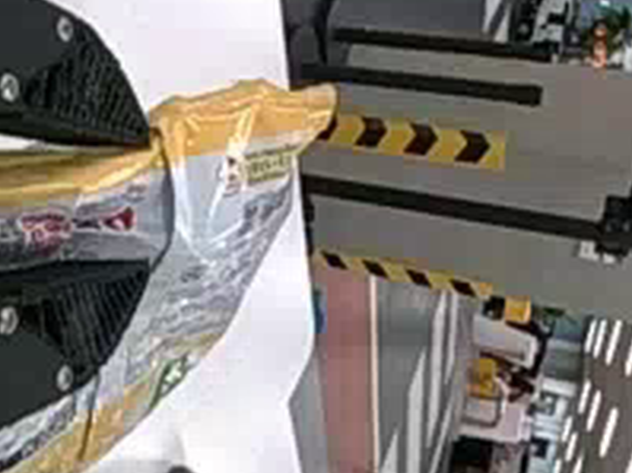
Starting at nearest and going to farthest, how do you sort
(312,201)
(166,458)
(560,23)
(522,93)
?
(166,458) → (522,93) → (312,201) → (560,23)

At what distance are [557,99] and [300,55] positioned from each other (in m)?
1.023

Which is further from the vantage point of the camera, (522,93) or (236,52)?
(522,93)

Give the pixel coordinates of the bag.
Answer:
[233, 223]

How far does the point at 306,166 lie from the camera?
2.709 meters

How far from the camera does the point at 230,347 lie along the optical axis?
62.6 centimetres

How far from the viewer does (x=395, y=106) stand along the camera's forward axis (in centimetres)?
258.9

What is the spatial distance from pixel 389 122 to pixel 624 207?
1.081m

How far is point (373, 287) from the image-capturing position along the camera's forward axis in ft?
13.968

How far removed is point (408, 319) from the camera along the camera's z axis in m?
5.506

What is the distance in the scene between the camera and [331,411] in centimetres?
394.0

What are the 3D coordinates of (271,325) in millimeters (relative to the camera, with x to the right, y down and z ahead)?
(-43, 90, 711)

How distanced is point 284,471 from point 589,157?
176.2 cm

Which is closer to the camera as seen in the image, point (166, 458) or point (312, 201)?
point (166, 458)

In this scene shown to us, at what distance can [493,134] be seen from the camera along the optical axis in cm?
240.1

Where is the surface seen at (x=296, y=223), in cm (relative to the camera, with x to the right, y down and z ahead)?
(-1.8, -1.4, 72.0)

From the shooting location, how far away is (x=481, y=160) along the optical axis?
7.742 ft

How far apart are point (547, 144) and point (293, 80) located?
0.928 m
